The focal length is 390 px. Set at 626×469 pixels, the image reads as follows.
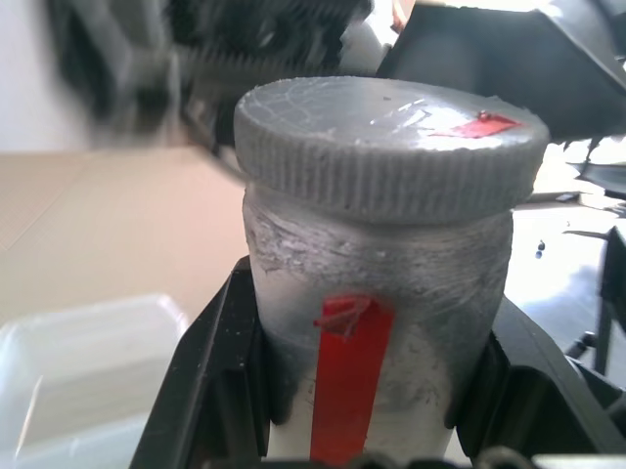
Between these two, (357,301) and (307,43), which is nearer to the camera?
(357,301)

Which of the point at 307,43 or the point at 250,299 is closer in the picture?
the point at 250,299

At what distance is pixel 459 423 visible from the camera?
0.072 metres

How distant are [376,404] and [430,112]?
1.89 inches

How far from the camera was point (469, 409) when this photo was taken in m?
0.069

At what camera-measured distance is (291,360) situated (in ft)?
0.207

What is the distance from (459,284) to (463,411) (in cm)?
3.0

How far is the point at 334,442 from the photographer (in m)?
0.067

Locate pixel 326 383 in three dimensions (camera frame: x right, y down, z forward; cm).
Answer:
(0.2, 2.3, 6.0)

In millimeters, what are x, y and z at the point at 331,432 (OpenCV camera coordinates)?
(3, 34, 66)

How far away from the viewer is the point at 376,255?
0.053 meters

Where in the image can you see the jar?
(377, 333)

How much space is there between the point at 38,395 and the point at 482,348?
0.903ft

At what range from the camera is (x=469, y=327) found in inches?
2.36

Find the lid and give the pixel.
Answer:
(391, 142)

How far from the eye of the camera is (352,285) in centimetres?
5.5

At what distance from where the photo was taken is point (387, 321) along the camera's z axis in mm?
56
